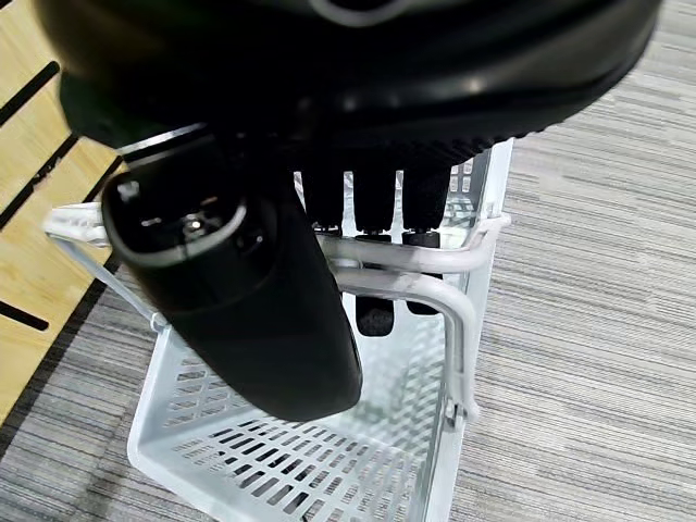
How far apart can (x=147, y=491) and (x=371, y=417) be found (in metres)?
0.41

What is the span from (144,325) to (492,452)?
713 millimetres

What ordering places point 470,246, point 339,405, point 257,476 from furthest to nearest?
point 257,476, point 470,246, point 339,405

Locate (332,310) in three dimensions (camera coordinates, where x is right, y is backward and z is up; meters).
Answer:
(-0.003, -0.074, -0.009)

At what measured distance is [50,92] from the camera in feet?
1.53

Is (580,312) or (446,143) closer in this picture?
(446,143)

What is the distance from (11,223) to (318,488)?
53.6cm

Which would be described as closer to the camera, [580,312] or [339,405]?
[339,405]

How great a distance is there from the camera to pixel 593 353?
646 millimetres

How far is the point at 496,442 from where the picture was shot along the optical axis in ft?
1.88

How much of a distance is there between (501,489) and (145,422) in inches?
21.61

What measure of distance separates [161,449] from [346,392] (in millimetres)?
294

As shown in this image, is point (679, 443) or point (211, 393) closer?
point (211, 393)

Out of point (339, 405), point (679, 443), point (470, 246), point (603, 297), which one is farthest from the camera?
point (603, 297)

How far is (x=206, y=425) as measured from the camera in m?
0.35

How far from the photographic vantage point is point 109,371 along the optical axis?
25.21 inches

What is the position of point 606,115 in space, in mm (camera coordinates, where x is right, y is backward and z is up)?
(794, -1002, 481)

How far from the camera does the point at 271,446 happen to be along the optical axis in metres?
0.35

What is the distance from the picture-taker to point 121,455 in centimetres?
57.0

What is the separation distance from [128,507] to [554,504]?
0.69 metres

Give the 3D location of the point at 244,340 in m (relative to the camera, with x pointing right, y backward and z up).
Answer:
(-0.021, -0.065, -0.014)

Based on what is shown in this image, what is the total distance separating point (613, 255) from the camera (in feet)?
2.48

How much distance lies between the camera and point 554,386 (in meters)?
0.62
